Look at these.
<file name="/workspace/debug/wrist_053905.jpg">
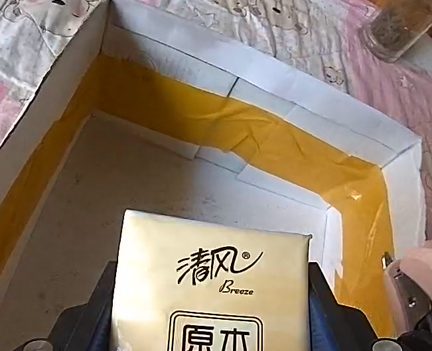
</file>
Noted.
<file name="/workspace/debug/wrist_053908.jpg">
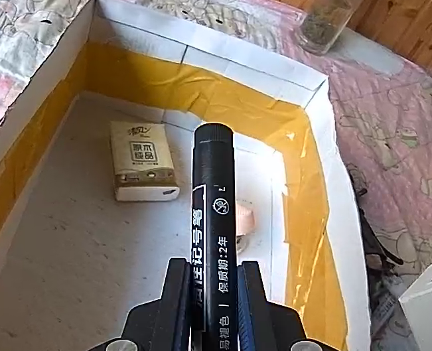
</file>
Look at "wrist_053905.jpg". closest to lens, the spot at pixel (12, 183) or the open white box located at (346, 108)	spot at pixel (12, 183)
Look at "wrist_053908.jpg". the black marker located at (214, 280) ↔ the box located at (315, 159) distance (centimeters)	24
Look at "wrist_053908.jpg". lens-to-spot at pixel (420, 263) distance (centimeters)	42
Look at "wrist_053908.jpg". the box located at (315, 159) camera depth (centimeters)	34
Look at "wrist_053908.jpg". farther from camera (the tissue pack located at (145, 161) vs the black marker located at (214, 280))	tissue pack
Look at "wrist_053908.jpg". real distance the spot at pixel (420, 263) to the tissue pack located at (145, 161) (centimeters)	33
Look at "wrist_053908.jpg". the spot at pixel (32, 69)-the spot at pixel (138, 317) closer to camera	spot at pixel (138, 317)
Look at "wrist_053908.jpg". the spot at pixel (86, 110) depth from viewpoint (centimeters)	39
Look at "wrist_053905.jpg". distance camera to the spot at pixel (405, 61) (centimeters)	54
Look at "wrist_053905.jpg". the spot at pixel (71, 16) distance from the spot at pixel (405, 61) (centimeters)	46
